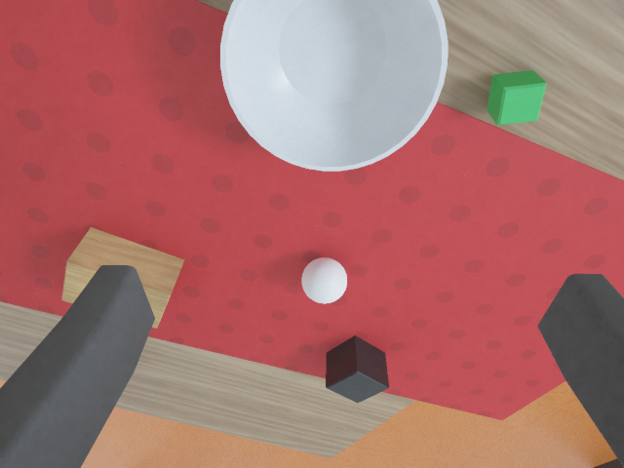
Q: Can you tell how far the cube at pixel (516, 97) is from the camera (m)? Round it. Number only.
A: 0.24
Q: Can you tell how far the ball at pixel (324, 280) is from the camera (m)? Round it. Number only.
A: 0.33
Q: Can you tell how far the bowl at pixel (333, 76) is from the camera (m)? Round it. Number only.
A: 0.25
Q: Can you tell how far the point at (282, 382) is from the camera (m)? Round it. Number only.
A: 0.51
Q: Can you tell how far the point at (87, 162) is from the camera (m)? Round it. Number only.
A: 0.30
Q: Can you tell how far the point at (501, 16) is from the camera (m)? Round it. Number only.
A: 0.23
